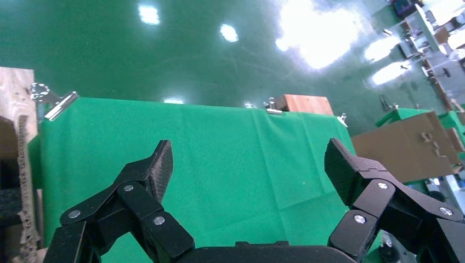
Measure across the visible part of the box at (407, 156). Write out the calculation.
Physical size: about 40.2 cm
Edge pixels: (397, 121), (415, 180)
Size in the image = sqrt((415 - 397)^2 + (180 - 121)^2) = 62 px
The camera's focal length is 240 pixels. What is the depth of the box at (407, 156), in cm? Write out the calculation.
Distance = focal length * physical size / size in the image = 240 * 40.2 / 62 = 155.6 cm
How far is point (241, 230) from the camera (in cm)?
63.3
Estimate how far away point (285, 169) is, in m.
0.800
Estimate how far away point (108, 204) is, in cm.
10.3
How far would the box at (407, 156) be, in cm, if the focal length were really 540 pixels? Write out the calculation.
Distance = focal length * physical size / size in the image = 540 * 40.2 / 62 = 350.1 cm
